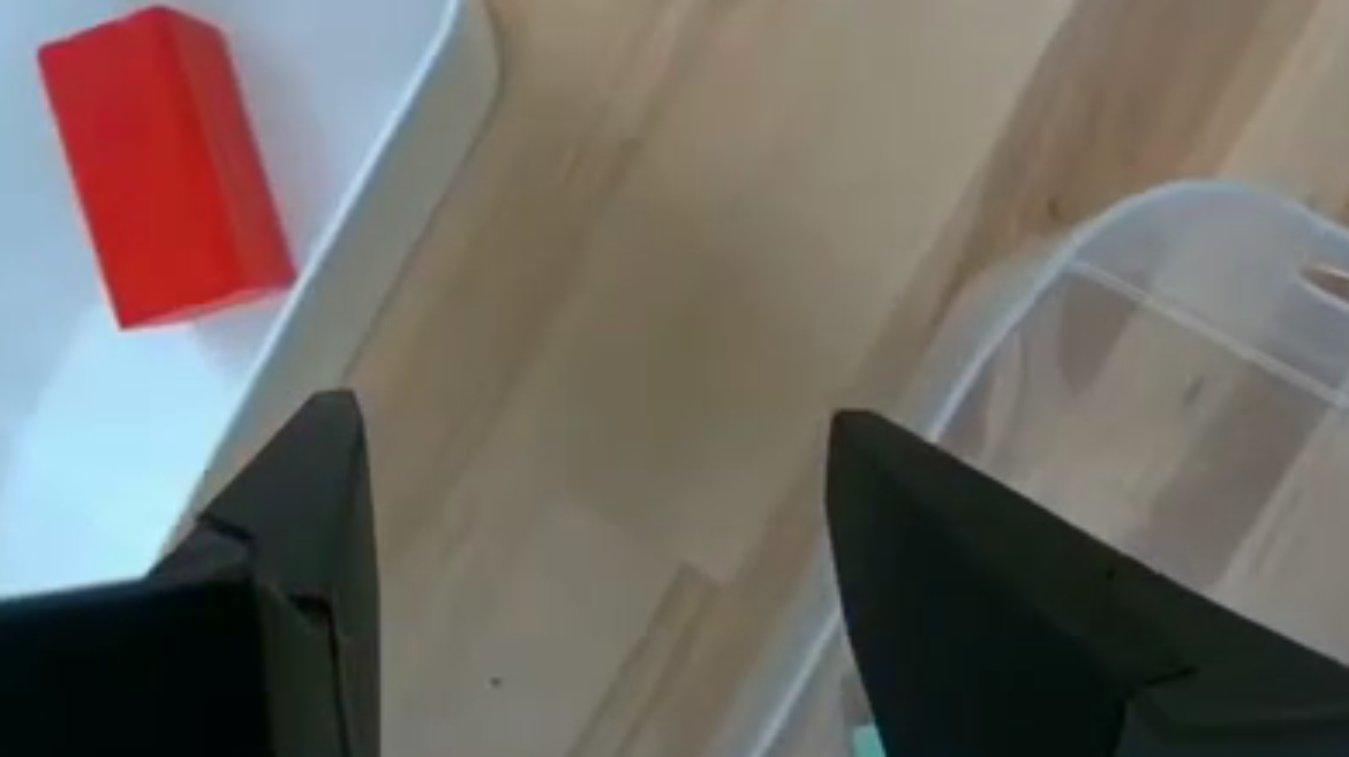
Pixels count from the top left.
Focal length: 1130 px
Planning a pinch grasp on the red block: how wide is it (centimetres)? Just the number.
3.7
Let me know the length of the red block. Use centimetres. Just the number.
6.1
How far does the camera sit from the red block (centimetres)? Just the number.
22.4
